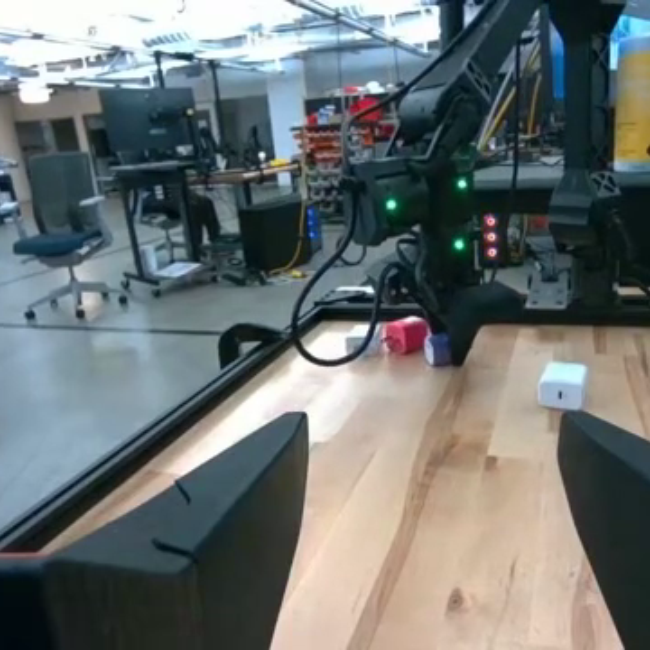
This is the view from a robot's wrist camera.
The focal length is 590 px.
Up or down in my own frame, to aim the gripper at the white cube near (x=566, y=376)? down
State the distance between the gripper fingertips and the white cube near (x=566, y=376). approx 44.0 cm
